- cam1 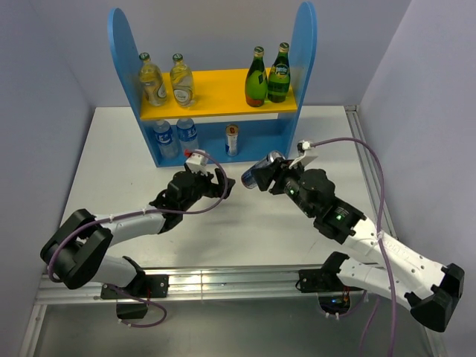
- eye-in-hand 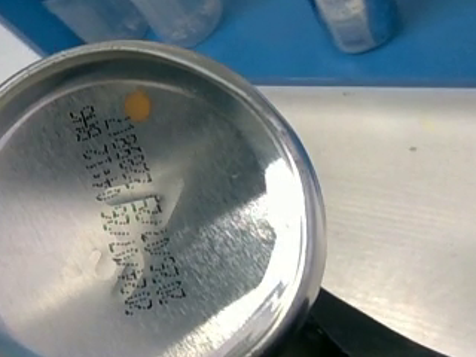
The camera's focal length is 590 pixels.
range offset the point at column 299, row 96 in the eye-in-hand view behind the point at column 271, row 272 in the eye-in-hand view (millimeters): 376
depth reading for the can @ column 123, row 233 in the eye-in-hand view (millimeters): 96
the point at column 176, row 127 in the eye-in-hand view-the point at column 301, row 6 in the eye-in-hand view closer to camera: point at column 176, row 127 in the eye-in-hand view
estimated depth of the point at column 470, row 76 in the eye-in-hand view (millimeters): 408
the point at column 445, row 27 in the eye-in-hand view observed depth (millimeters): 430
